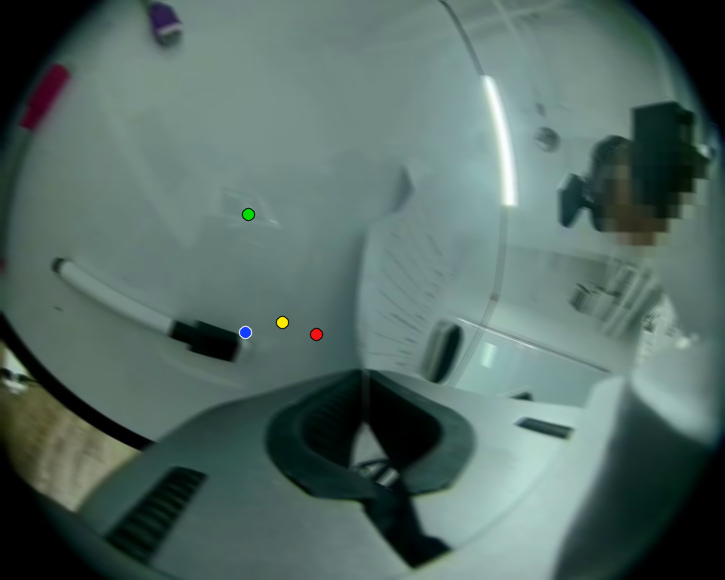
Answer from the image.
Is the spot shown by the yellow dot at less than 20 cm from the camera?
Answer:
Yes.
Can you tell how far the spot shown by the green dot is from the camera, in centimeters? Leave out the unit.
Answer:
7.9
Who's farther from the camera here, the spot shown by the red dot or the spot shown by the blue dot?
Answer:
spot shown by the red dot
